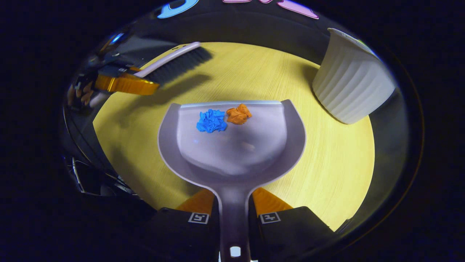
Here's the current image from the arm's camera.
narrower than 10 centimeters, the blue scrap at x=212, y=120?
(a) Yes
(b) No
(a)
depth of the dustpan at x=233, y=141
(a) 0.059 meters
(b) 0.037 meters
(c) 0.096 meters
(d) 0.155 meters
(d)
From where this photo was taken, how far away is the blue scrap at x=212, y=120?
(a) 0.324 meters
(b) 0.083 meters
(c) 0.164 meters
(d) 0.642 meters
(c)
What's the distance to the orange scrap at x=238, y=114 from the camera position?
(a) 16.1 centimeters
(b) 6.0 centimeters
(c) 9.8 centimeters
(a)
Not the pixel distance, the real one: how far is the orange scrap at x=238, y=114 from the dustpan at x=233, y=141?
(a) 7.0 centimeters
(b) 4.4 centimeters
(b)
